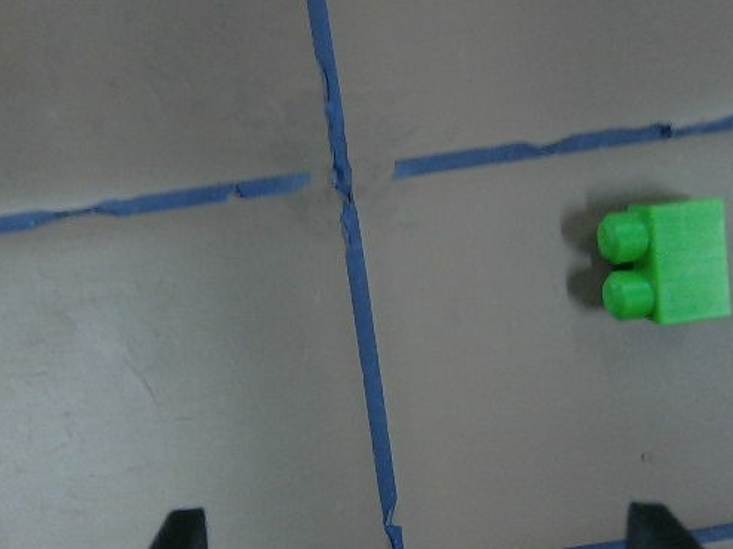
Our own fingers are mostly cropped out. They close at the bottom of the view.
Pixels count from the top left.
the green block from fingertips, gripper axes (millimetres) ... right: 142, up: 49, forward: 197
